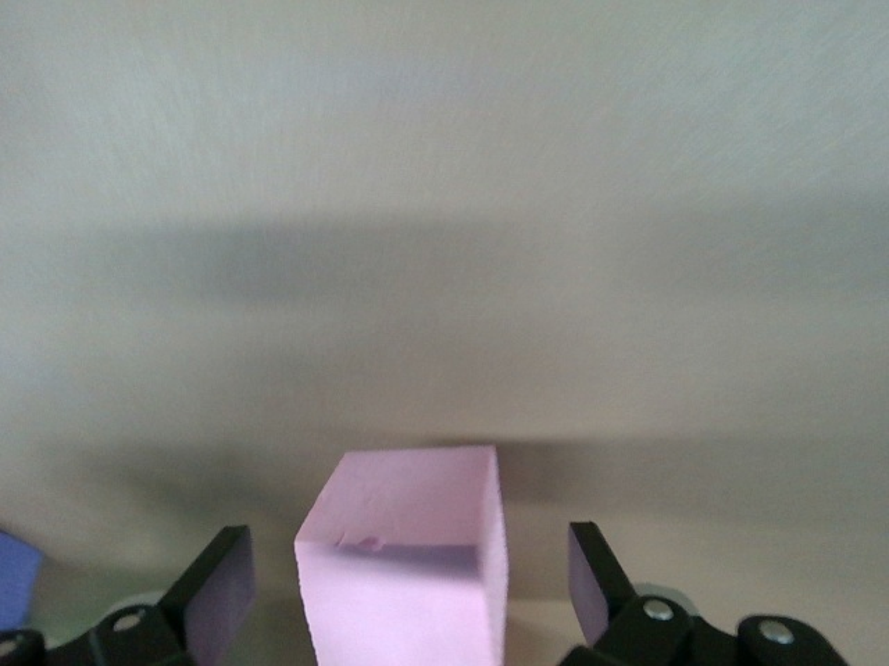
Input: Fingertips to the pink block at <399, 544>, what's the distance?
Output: Approximately 10 mm.
